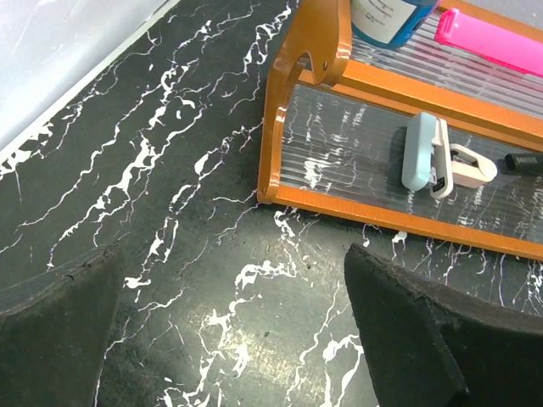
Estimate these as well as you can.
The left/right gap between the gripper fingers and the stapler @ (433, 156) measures 23.0 centimeters right.
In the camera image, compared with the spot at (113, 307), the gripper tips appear higher.
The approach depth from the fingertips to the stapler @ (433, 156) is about 23.9 centimeters.
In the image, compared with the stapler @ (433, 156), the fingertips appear lower.
